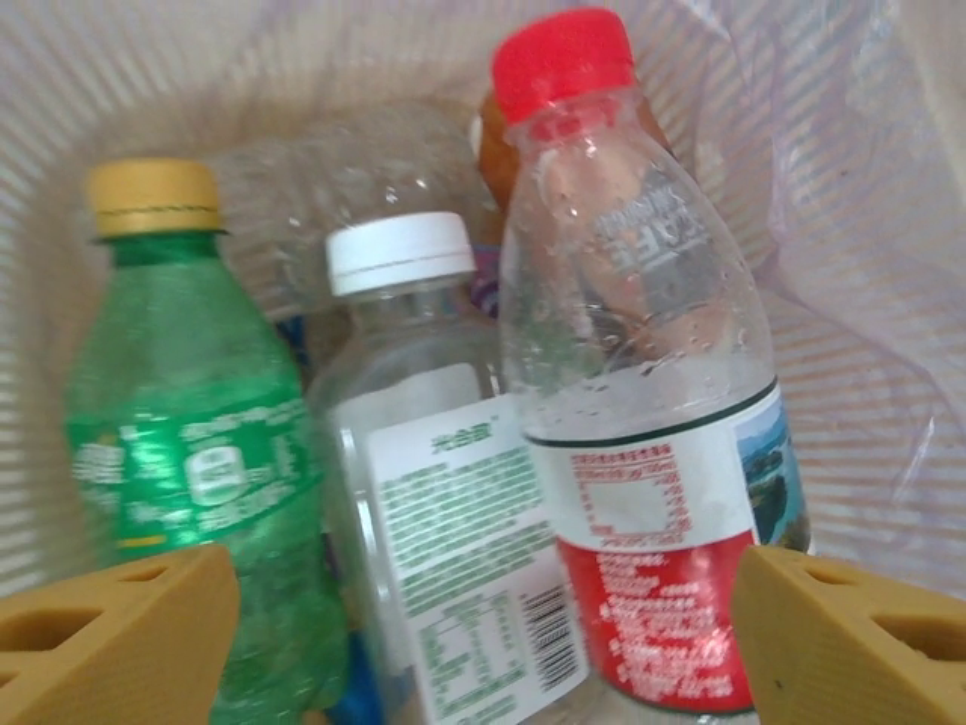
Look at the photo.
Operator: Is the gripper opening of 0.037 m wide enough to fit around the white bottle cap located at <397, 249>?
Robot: Yes
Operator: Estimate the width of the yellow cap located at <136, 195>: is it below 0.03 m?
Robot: Yes
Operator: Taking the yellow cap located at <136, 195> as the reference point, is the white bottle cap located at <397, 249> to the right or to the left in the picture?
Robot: Right
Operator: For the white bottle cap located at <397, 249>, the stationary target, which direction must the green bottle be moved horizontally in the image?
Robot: Right
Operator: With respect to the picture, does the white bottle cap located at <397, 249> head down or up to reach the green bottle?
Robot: Down
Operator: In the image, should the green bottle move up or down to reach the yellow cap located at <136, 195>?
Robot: Up
